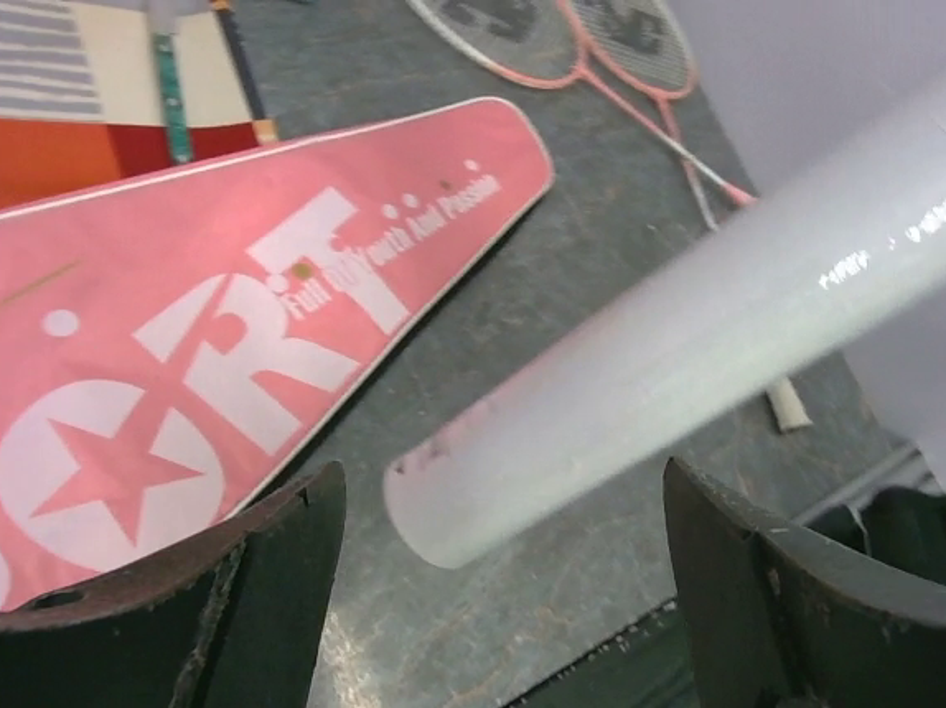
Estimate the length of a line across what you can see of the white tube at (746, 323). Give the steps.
True span ≈ 5.9 cm
Edges: (696, 249), (781, 374)
Span in pixels = √((781 − 696)² + (374 − 249)²) = 151 px
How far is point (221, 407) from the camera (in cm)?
36.8
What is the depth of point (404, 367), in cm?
46.0
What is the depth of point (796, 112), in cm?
77.2
